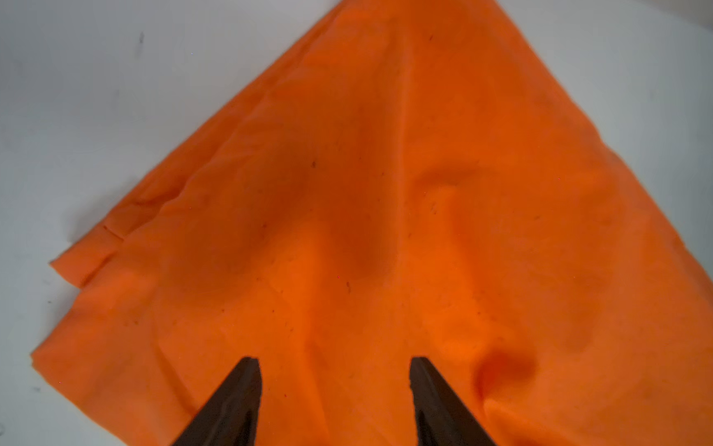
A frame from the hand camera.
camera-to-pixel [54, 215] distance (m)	0.142
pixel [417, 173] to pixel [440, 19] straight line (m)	0.103
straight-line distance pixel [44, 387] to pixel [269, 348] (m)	0.118
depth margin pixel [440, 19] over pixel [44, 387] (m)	0.046
